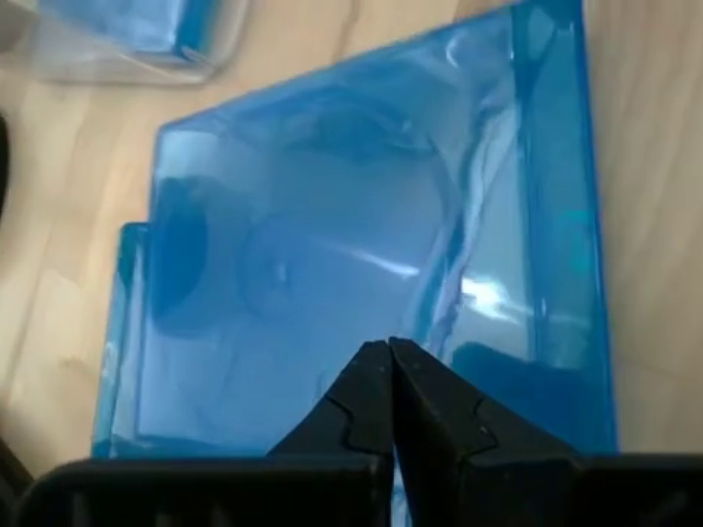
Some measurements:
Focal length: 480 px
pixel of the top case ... x=365, y=249
